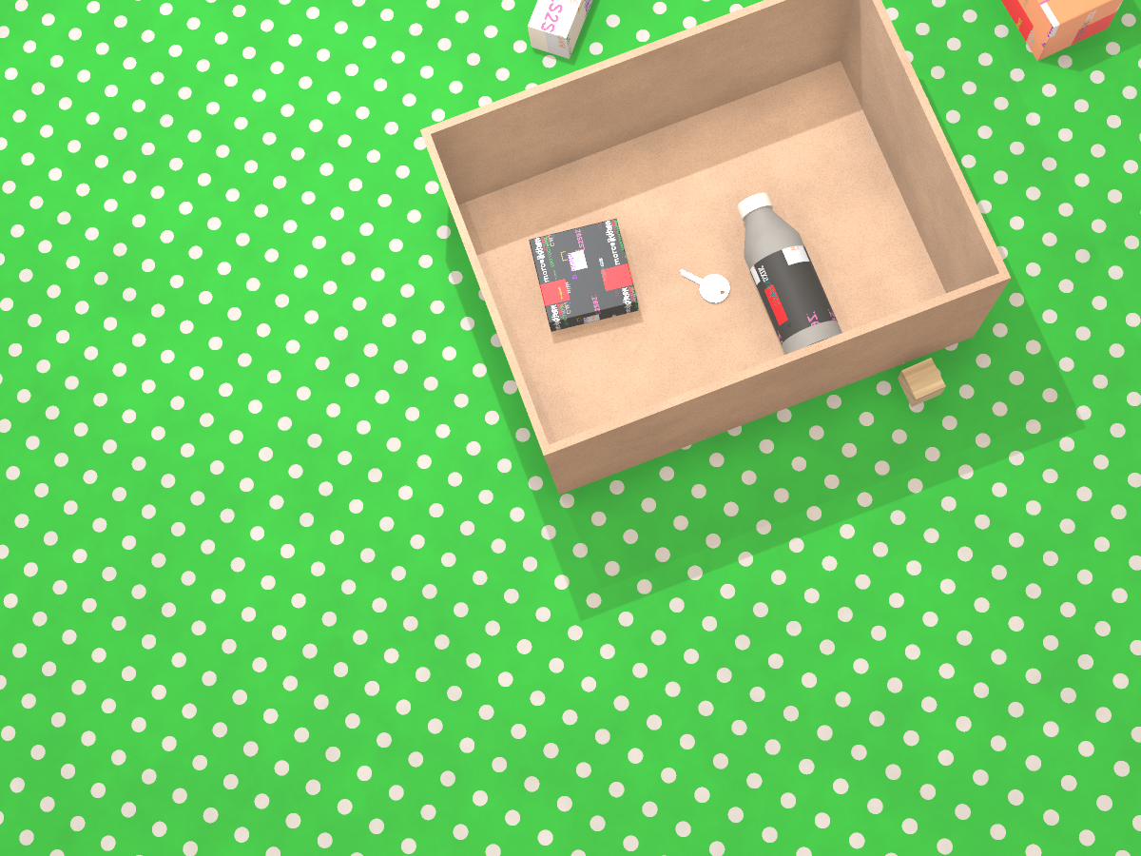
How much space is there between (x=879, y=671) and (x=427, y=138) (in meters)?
0.598

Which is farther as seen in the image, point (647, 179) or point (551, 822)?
point (647, 179)

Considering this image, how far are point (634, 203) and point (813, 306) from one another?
20.5cm

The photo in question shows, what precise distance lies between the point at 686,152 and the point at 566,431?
0.949ft

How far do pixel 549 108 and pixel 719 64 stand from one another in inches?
6.41

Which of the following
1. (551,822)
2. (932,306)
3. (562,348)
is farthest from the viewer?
(562,348)

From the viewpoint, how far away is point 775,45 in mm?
1427

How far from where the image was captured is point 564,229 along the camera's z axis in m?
1.494

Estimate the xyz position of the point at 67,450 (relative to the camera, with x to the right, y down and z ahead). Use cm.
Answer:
(-46.5, 2.1, 148.2)

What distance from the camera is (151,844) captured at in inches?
54.98

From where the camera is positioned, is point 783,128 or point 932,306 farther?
point 783,128

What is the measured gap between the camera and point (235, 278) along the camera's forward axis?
4.949ft

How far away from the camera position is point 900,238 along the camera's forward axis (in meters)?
1.470

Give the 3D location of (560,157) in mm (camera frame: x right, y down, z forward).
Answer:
(-9, -251, 1488)

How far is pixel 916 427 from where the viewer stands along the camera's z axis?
4.702 ft

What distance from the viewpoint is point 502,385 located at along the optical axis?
1.468m

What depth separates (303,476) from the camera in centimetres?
146.1
